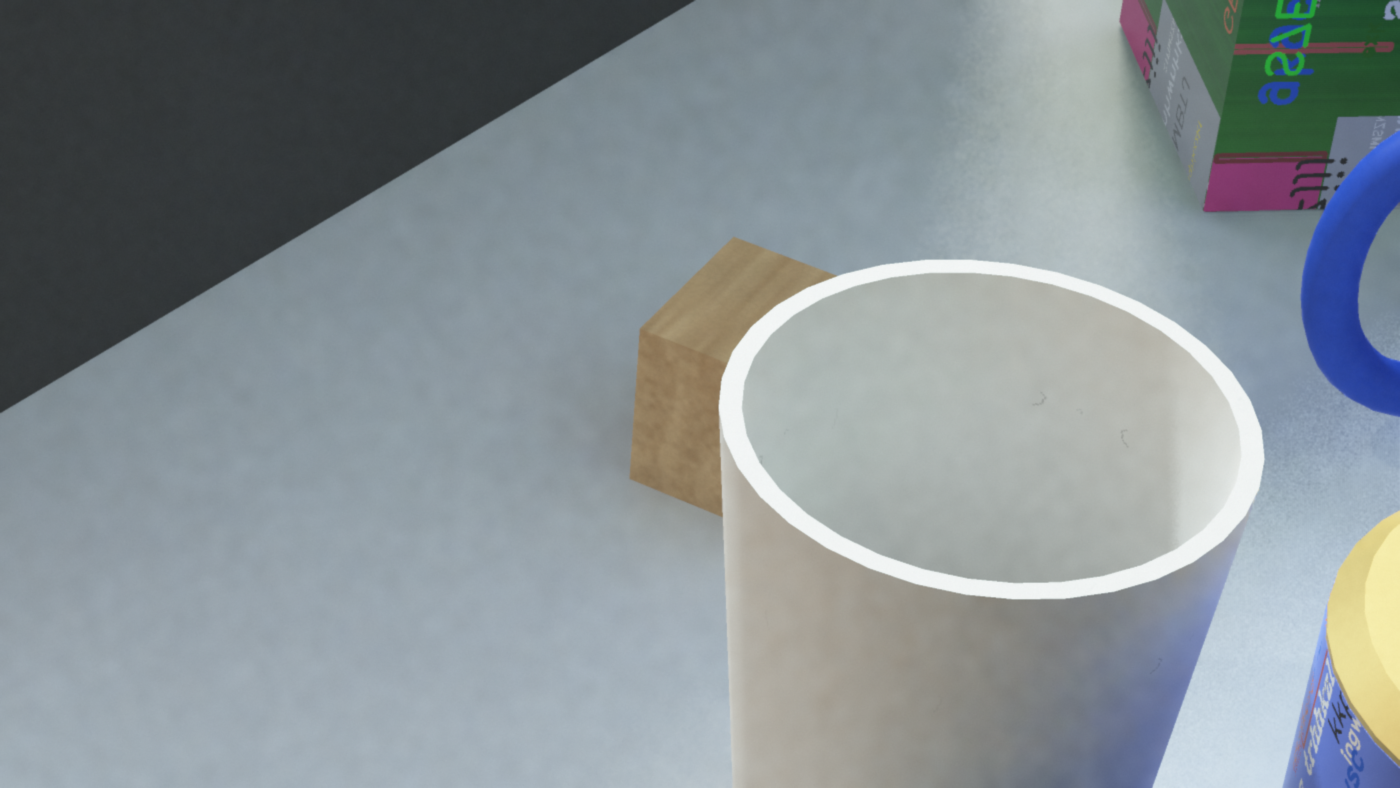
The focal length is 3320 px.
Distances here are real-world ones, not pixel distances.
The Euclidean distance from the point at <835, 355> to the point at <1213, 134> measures 9.0 inches.
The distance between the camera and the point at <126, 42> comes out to 23.2 inches.
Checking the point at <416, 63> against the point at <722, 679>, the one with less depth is the point at <722, 679>.
